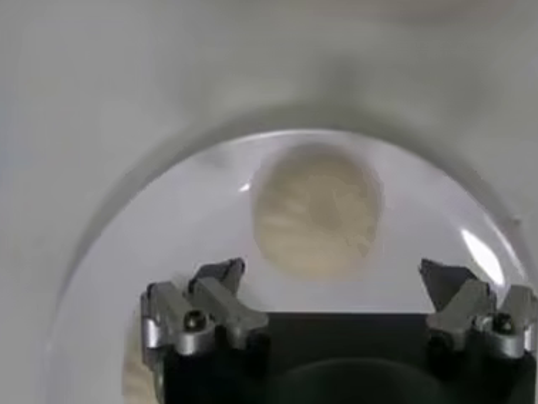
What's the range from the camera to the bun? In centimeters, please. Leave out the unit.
28.3
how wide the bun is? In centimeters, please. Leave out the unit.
8.3
